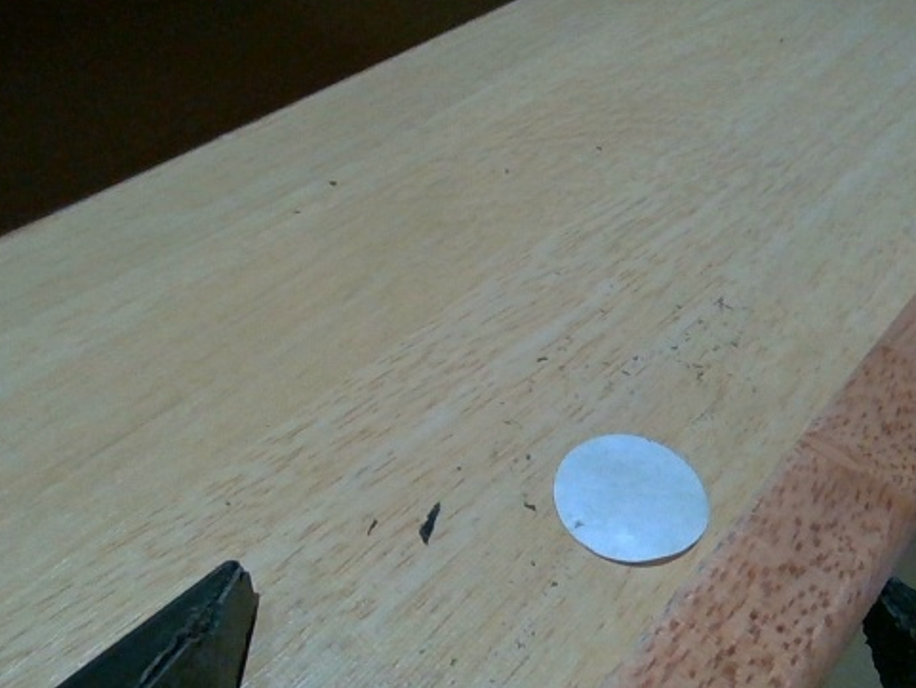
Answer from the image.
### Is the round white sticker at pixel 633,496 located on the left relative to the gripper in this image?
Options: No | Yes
No

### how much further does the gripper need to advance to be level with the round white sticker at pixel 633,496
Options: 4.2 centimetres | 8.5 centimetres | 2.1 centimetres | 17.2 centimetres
2.1 centimetres

